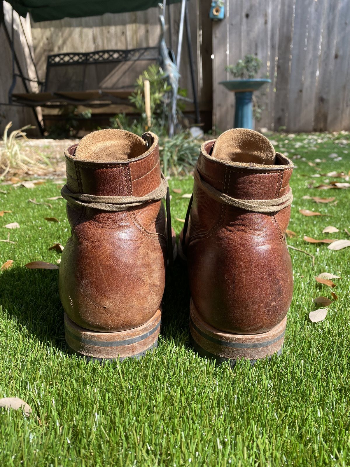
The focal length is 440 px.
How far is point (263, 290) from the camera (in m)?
0.346
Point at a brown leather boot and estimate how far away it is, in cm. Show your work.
Pixel: (239, 248)
Opposite edges: (233, 362), (241, 130)
Size in the image = √((241 - 233)² + (362 - 130)²) = 232 px
Real size ≈ 18.7 cm
Depth = focal length × real size / size in the image = 440 × 18.7 / 232 = 35.5 cm
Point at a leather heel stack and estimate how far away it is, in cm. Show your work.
Pixel: (112, 340)
Opposite edges: (66, 342), (157, 337)
Size in the image = √((157 - 66)² + (342 - 337)²) = 91 px
Real size ≈ 7.4 cm
Depth = focal length × real size / size in the image = 440 × 7.4 / 91 = 35.8 cm
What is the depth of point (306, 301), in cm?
46.2
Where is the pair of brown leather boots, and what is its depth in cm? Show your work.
Pixel: (147, 242)
Opposite edges: (66, 245), (287, 248)
Size in the image = √((287 - 66)² + (248 - 245)²) = 221 px
Real size ≈ 17.8 cm
Depth = focal length × real size / size in the image = 440 × 17.8 / 221 = 35.4 cm
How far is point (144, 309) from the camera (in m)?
0.358
